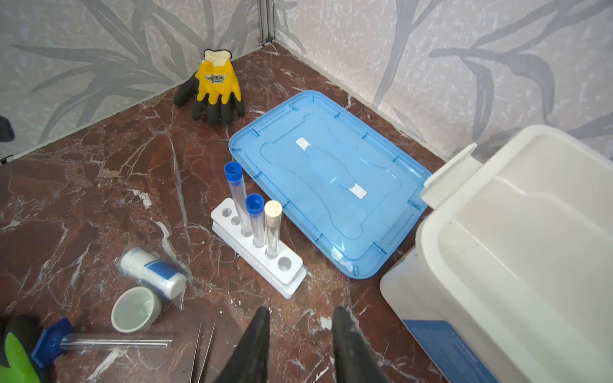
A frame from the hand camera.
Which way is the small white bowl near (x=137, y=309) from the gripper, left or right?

Left.

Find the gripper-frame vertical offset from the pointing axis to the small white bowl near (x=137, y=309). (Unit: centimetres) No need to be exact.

Down 15 centimetres.

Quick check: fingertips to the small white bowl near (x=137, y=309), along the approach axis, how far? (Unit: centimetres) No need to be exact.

Around 11 centimetres.

